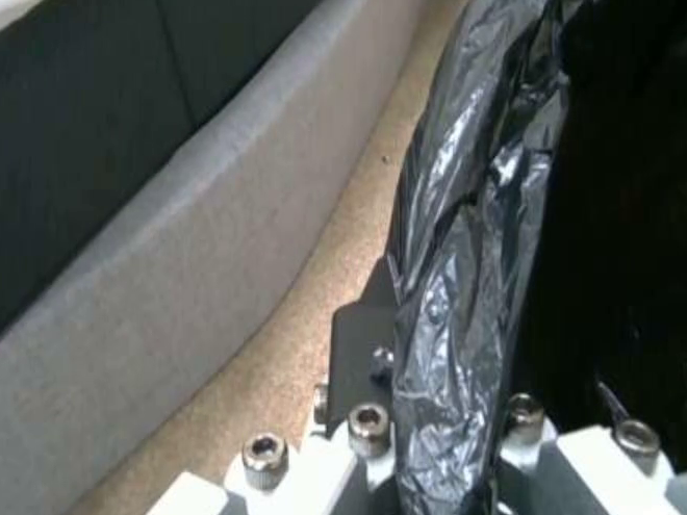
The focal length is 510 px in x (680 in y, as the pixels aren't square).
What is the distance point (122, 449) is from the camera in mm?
470

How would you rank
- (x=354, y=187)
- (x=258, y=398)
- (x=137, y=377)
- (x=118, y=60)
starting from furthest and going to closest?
(x=354, y=187), (x=258, y=398), (x=137, y=377), (x=118, y=60)

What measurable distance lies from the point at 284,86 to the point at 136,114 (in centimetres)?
15.7

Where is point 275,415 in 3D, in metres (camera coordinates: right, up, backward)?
(-0.067, -0.118, -0.496)

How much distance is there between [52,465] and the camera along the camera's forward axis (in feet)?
1.378

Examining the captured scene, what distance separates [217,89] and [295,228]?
0.488ft

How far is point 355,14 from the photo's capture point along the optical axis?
595 mm

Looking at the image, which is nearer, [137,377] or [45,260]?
[45,260]

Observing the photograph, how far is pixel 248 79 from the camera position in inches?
19.45

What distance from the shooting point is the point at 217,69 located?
1.502ft

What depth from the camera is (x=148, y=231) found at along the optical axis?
40.6 cm

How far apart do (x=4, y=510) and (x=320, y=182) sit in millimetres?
387

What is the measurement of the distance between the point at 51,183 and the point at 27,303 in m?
0.067

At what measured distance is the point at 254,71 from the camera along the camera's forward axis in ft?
1.635

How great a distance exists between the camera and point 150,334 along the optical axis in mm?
441

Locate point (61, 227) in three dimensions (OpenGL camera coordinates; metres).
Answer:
(-0.198, 0.016, -0.357)

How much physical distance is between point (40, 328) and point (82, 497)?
0.165 metres

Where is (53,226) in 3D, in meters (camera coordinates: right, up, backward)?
(-0.201, 0.016, -0.351)

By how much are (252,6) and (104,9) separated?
15.6 centimetres

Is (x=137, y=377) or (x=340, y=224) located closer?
(x=137, y=377)

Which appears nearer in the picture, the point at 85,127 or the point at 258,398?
the point at 85,127

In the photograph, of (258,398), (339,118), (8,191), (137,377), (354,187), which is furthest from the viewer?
(354,187)

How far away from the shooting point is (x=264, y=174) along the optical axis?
1.616ft
